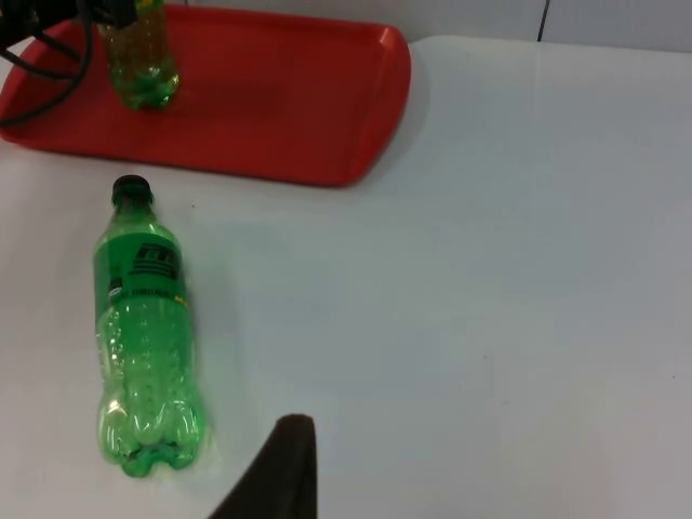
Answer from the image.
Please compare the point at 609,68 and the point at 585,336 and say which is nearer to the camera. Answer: the point at 585,336
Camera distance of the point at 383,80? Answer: 66.6 cm
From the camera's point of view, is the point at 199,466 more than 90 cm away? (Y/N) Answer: N
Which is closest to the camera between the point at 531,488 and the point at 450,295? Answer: the point at 531,488
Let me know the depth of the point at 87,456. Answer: 41.9 cm
